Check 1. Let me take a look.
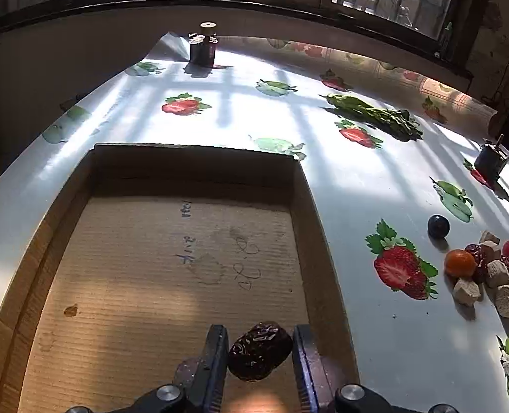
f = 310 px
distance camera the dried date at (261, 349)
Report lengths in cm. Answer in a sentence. The range from the camera to the dried date at (261, 349) is 10.9 cm.
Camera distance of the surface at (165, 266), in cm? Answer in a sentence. The surface at (165, 266) has a depth from the camera of 21.6 cm.
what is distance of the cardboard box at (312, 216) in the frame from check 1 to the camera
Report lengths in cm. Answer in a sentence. The distance between the lens and the cardboard box at (312, 216) in the frame from check 1 is 23.8 cm.
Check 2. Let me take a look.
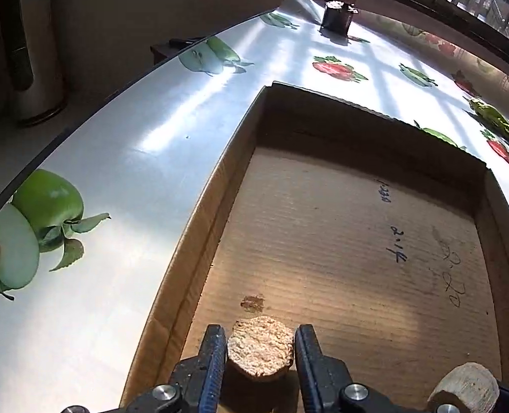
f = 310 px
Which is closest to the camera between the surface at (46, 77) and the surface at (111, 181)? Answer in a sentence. Of the surface at (46, 77) and the surface at (111, 181), the shallower in depth is the surface at (111, 181).
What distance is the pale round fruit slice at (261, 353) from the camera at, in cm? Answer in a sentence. The distance between the lens and the pale round fruit slice at (261, 353) is 10.8 cm.
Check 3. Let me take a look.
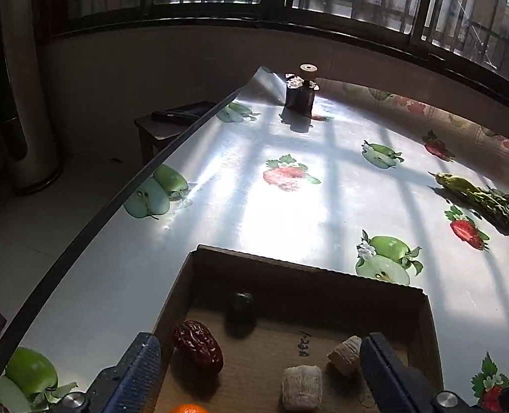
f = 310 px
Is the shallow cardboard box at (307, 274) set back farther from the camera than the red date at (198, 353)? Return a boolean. true
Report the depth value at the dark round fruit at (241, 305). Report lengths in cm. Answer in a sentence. By my estimate, the dark round fruit at (241, 305) is 22.7 cm from the camera.
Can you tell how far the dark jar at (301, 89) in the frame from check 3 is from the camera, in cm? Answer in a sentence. The depth of the dark jar at (301, 89) in the frame from check 3 is 55.7 cm.
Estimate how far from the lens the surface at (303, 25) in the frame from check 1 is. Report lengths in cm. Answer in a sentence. The depth of the surface at (303, 25) in the frame from check 1 is 112.5 cm.
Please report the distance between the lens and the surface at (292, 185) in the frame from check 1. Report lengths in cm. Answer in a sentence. From the lens, the surface at (292, 185) in the frame from check 1 is about 29.1 cm away.
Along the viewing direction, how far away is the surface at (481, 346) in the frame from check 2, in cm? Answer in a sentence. From the lens, the surface at (481, 346) in the frame from check 2 is about 13.5 cm away.
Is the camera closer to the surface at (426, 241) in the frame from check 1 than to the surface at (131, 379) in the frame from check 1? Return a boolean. false
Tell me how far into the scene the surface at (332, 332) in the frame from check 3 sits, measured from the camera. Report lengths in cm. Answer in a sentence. From the lens, the surface at (332, 332) in the frame from check 3 is about 22.8 cm away.
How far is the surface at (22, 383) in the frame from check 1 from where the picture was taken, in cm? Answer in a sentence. The depth of the surface at (22, 383) in the frame from check 1 is 12.9 cm.
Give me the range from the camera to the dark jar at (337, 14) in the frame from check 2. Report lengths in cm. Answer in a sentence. In camera coordinates, the dark jar at (337, 14) in the frame from check 2 has a depth of 50.3 cm.
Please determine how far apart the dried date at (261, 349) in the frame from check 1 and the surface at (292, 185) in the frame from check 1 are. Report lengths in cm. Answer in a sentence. Measured in 3D, the distance from the dried date at (261, 349) in the frame from check 1 to the surface at (292, 185) in the frame from check 1 is 20.0 cm.
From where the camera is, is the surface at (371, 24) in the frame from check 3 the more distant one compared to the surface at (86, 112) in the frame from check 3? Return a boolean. false
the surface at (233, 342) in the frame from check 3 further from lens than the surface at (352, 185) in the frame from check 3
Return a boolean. false
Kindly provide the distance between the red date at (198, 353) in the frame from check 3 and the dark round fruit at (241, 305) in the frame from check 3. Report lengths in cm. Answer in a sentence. From the red date at (198, 353) in the frame from check 3 to the dark round fruit at (241, 305) in the frame from check 3 it is 5.3 cm.
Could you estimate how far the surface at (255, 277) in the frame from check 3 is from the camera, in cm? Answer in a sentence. From the lens, the surface at (255, 277) in the frame from check 3 is about 24.5 cm away.
